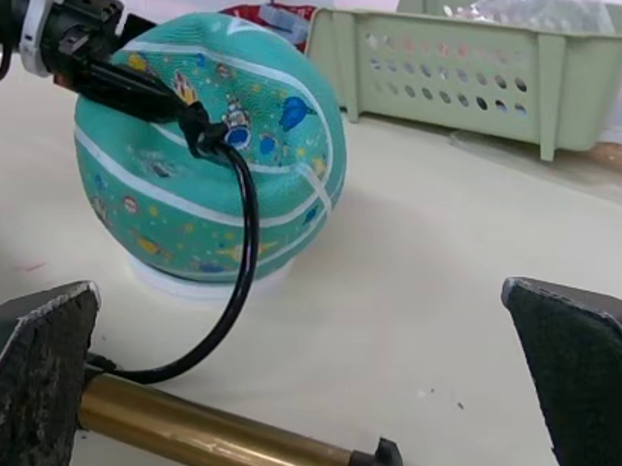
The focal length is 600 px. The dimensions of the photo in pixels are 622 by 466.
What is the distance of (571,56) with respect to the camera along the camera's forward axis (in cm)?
53.1

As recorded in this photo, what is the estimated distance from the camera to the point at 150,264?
13.90 inches

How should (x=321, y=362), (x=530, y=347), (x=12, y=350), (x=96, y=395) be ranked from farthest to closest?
1. (x=321, y=362)
2. (x=96, y=395)
3. (x=530, y=347)
4. (x=12, y=350)

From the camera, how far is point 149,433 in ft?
0.857

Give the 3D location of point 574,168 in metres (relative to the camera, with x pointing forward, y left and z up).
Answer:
(0.593, -0.247, 0.060)

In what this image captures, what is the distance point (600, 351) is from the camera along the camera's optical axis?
0.262 feet

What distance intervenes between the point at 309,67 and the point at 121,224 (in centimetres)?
14.0

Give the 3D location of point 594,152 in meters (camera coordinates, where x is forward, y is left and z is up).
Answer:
(0.587, -0.261, 0.075)

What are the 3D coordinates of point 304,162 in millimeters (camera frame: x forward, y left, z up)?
(335, 4, 39)

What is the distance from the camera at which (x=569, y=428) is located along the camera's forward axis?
86 mm

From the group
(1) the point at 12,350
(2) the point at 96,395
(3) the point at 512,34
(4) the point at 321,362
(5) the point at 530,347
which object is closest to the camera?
(1) the point at 12,350

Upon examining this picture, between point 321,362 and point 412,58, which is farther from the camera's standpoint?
point 412,58

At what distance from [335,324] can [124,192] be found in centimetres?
14.8

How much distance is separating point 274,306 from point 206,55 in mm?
157

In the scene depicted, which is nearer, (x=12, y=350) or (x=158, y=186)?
(x=12, y=350)

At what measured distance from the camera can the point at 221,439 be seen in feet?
0.841

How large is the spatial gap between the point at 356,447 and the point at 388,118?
0.454m

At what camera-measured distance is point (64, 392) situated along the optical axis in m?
0.082

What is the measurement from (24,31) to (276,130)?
0.536ft

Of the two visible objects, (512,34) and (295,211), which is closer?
(295,211)

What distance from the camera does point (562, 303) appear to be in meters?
0.090

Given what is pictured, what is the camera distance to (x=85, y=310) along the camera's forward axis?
0.301ft

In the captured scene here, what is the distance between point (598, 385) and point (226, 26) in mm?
313
